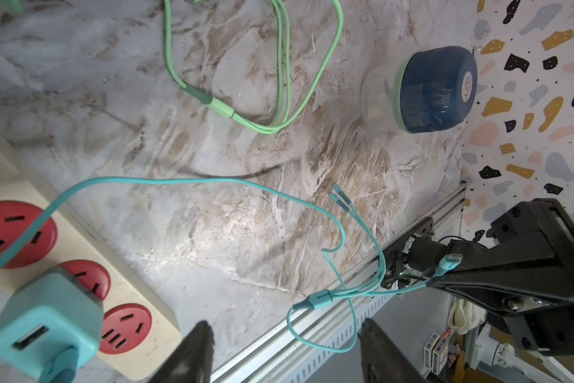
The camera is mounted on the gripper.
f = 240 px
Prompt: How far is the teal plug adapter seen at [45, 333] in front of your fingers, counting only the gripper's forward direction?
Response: approximately 1.1 cm

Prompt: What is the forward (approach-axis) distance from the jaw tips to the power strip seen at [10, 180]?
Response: approximately 5.7 cm

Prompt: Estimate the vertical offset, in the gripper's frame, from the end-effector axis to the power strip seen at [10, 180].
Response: up 3.7 cm

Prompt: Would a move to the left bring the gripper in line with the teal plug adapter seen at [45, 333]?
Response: yes

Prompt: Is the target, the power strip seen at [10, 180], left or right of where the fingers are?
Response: left

